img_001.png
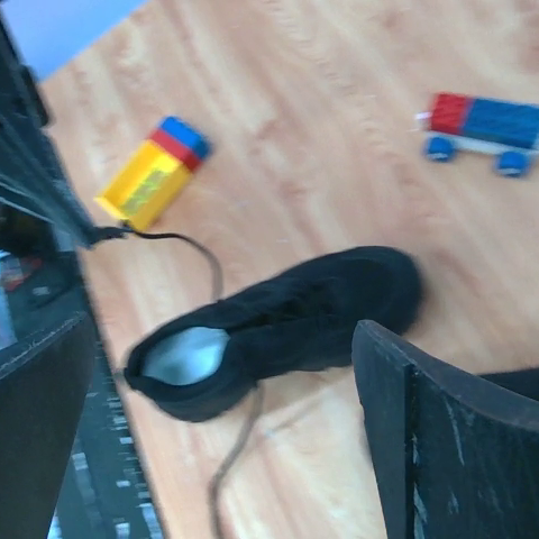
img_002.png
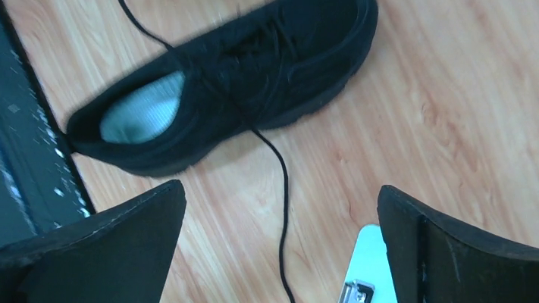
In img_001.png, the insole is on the left.
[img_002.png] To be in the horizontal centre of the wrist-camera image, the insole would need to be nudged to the right.
